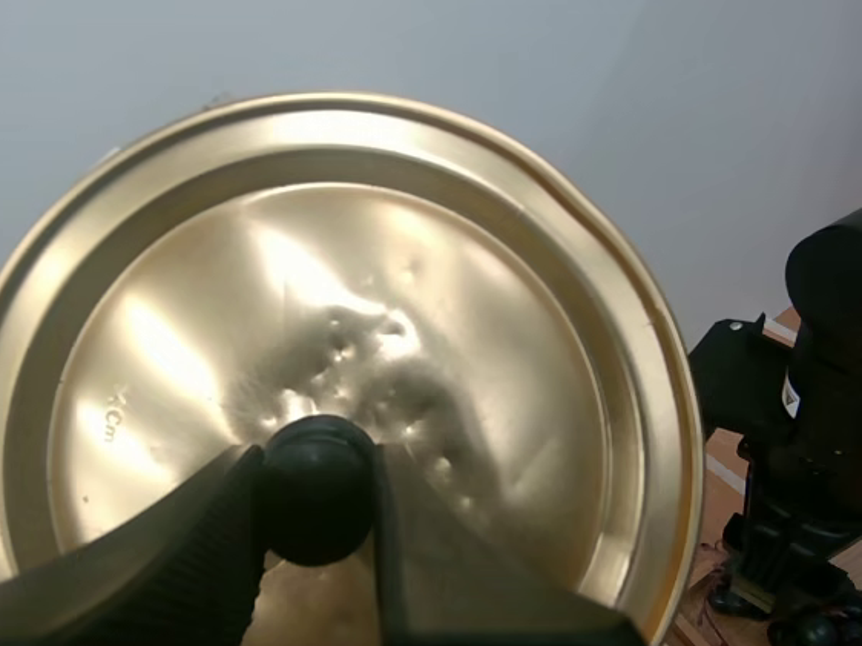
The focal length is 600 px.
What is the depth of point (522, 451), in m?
0.14
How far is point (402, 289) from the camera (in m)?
0.15
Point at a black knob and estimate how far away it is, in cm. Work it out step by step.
Location: (318, 488)
Edges: (315, 416), (315, 565)
Size in the image = 565 - 416 = 149 px
Real size ≈ 3.0 cm
Depth = focal length × real size / size in the image = 600 × 3.0 / 149 = 12.1 cm
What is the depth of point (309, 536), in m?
0.12
